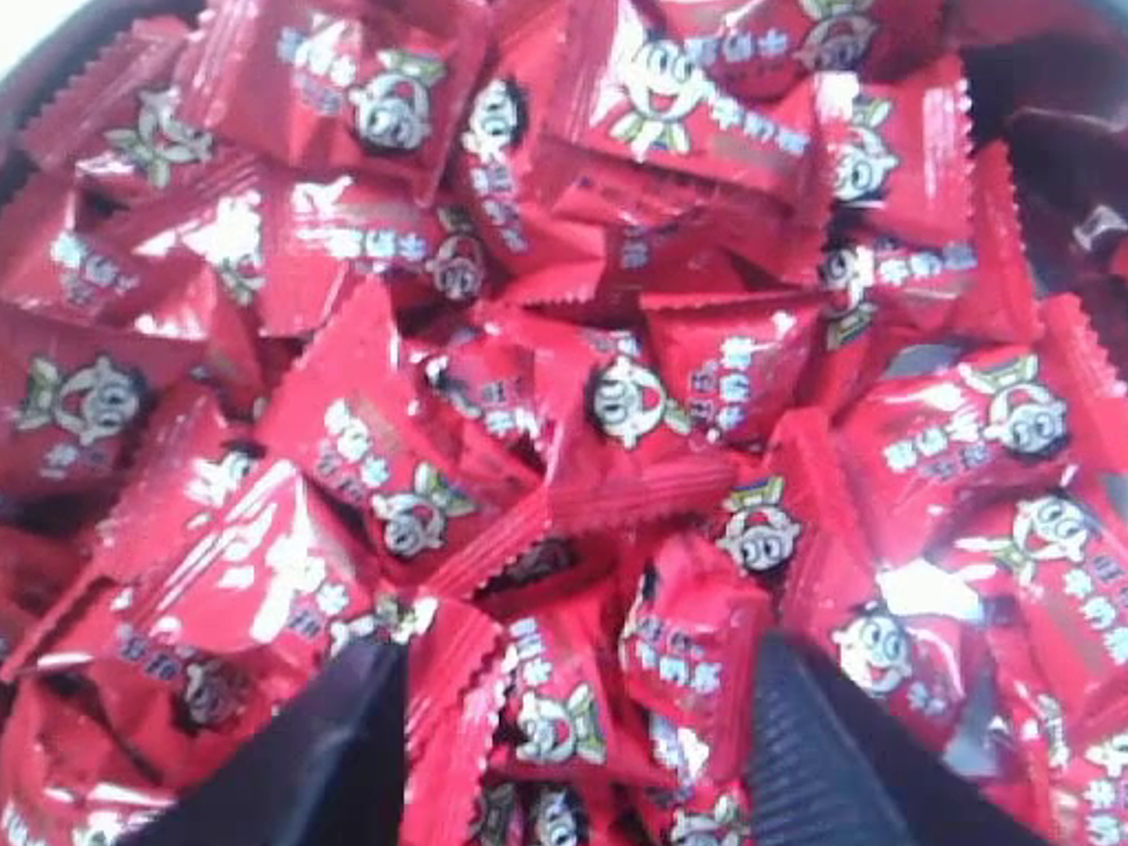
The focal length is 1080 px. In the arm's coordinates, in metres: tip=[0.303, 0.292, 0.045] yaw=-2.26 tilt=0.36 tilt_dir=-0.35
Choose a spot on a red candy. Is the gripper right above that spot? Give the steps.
Red candy: at (316, 71)
Where the gripper would land: (608, 636)
Error right in the image: about -0.041 m
Error up in the image: about 0.080 m
Image right, in the arm's axes = (cos(yaw), sin(yaw)) = (cos(-2.26), sin(-2.26)) = (-0.636, -0.772)
Image up, in the arm's axes = (-sin(yaw), cos(yaw)) = (0.772, -0.636)
Move = error right * image right + error up * image up = -0.041 * (-0.636, -0.772) + 0.080 * (0.772, -0.636) = (0.088, -0.019) m
New position = tip + move = (0.303, 0.292) + (0.088, -0.019) = (0.391, 0.273) m
Length of the move = sqrt(0.088^2 + (-0.019)^2) = 0.090 m
Lined up (within 0.02 m)? 0.090 >= 0.02, so no
